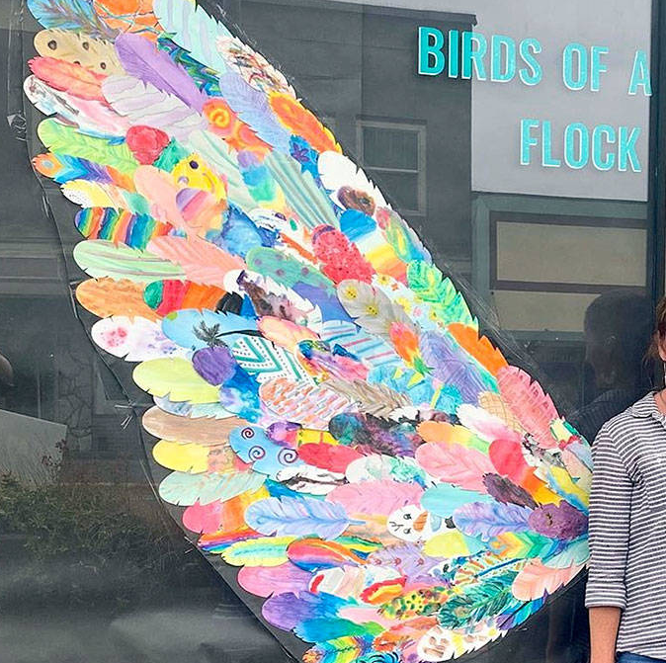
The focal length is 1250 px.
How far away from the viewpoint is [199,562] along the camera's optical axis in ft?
9.97

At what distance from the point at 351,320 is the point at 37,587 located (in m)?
0.99

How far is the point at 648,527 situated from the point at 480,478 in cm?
52

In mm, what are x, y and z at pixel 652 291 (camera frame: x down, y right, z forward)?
(-108, 874, 3382)

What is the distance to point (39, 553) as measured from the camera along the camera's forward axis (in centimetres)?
294

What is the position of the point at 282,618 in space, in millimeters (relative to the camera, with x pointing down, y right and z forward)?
(708, -125, 3091)

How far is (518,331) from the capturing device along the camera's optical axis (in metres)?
3.29

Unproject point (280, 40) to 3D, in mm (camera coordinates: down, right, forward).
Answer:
(-719, -129, 3121)

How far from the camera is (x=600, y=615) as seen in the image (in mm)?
2932

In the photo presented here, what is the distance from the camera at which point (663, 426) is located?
115 inches

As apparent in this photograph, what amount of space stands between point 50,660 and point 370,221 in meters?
1.31

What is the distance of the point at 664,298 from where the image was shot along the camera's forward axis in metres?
3.13

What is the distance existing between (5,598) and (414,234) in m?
1.33

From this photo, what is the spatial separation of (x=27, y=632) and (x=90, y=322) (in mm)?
730

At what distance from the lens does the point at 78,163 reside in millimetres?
2965

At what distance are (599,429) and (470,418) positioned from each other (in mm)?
359

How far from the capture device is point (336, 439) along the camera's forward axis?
10.3 ft

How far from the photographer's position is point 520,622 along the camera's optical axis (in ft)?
10.8
